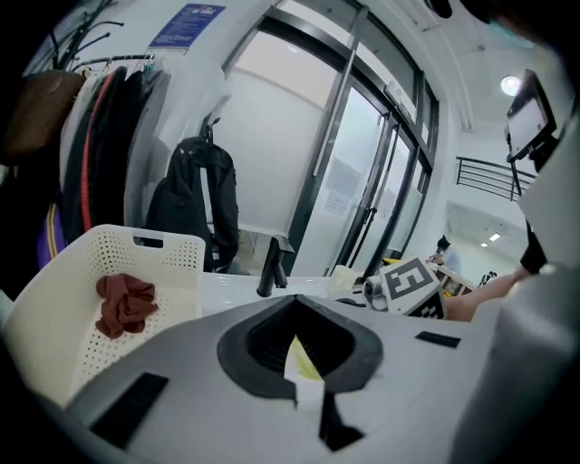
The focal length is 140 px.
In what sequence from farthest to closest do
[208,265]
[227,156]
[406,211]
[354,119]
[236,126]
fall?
[406,211], [354,119], [236,126], [227,156], [208,265]

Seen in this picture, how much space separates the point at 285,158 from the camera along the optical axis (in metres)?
1.029

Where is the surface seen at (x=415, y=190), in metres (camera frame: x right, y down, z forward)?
(2.263, -0.705, 1.967)

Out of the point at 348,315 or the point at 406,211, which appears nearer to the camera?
the point at 348,315

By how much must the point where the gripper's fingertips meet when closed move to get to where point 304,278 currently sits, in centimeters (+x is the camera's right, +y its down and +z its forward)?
(3.8, 13.1, 37.7)

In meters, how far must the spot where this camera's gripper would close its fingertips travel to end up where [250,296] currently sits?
0.290

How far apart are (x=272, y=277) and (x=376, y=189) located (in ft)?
5.479

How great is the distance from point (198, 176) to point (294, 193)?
82.3 centimetres

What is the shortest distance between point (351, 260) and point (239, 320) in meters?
1.895

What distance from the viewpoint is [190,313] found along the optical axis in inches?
8.62

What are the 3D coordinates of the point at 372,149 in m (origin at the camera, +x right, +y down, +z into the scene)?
(0.917, -0.903, 1.301)

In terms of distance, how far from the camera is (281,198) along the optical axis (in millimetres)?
1141

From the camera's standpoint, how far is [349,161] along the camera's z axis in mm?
1241

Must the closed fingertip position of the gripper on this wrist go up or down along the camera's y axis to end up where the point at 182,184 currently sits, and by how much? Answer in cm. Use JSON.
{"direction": "up", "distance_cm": 18.7}

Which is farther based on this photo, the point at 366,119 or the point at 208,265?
the point at 366,119

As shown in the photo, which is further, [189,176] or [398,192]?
[398,192]

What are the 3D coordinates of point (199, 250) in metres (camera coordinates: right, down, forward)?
(-0.195, 0.046, 0.255)

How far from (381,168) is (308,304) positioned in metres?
1.852

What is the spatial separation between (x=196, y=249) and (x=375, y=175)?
68.91 inches

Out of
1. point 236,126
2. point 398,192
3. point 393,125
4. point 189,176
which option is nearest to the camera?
point 189,176

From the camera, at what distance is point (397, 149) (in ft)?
4.709

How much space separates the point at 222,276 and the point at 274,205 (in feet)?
2.815

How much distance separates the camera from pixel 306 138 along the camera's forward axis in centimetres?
102.5

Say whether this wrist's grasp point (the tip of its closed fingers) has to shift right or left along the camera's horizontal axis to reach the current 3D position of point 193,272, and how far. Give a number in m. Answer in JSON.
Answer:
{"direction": "left", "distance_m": 0.235}

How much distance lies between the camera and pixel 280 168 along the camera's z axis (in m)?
1.047

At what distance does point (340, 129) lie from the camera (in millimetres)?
1080

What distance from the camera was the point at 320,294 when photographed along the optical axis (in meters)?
0.433
